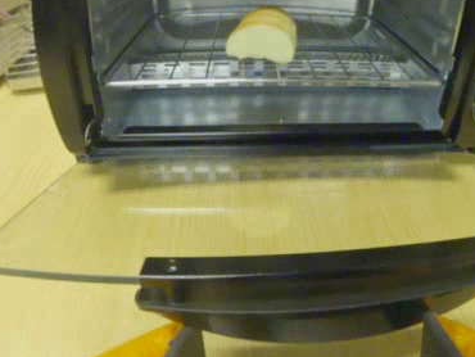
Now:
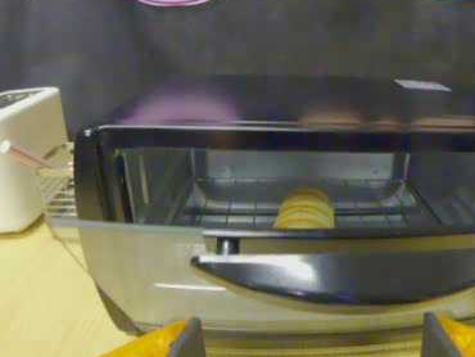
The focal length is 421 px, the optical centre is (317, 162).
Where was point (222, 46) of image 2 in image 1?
out of view
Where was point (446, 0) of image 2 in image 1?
out of view
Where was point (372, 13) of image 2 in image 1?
out of view
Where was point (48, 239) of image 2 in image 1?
[7, 97]
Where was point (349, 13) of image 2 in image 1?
out of view
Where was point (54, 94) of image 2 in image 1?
out of view
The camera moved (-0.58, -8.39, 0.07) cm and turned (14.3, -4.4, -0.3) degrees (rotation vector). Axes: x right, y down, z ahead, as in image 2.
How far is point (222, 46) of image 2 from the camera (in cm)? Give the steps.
Same point in image 1: out of view, so can't triangulate
Depth by eye ≈ 67.8 cm
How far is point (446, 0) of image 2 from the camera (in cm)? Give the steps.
Same point in image 1: out of view, so can't triangulate
Depth by eye ≈ 66.1 cm
